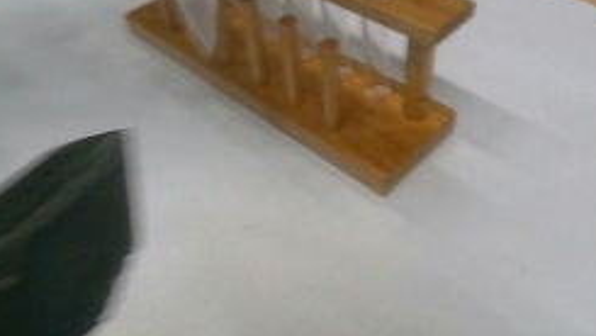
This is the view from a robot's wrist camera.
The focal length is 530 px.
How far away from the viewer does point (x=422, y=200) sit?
27.3 cm.
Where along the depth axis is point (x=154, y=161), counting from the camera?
Looks like 30.4 cm.
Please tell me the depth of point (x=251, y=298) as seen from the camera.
That's 24.3 cm.
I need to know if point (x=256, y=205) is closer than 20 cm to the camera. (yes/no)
no
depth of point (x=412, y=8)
It's roughly 24.1 cm from the lens.
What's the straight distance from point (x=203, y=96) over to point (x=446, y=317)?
Looks like 19.9 cm.
